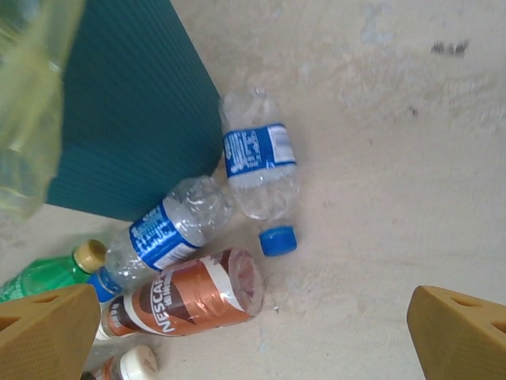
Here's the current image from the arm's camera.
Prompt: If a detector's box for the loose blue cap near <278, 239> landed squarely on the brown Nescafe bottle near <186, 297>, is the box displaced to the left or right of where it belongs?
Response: Left.

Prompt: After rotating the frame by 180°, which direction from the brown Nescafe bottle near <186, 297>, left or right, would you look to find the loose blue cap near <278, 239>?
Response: Left.

